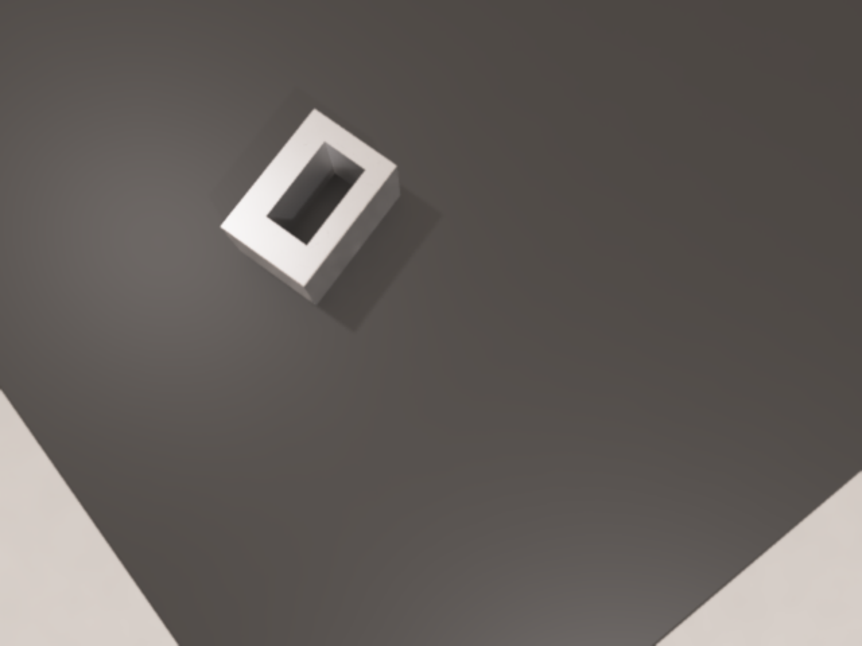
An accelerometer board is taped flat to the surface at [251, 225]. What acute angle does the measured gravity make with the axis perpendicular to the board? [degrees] 0°
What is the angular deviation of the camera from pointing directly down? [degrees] 10°
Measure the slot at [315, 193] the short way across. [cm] 2.5 cm
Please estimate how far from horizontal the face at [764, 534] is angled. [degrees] 0°
